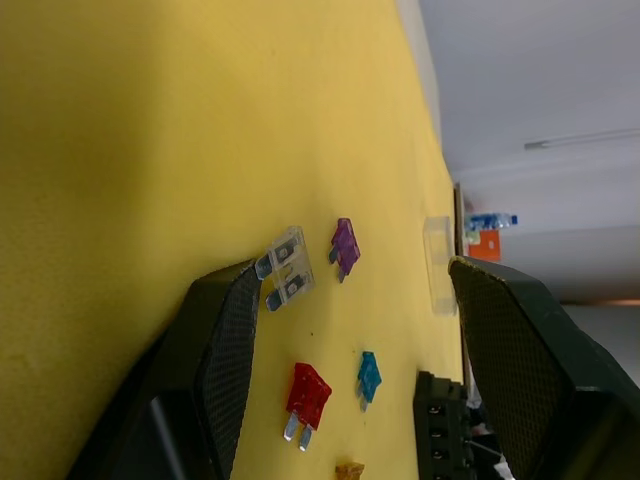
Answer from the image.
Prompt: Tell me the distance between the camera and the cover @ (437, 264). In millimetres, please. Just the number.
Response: 380

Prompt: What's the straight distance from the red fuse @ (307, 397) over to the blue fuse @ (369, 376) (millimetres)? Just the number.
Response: 68

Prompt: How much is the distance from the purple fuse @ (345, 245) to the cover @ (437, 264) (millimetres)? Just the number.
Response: 248

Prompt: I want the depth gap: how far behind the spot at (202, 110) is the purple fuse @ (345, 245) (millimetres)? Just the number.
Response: 66

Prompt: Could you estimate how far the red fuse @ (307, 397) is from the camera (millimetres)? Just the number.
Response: 114

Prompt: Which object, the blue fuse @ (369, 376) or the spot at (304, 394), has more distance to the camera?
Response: blue fuse @ (369, 376)

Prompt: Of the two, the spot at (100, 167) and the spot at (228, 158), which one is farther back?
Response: spot at (228, 158)

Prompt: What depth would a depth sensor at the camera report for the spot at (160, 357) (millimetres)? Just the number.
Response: 65

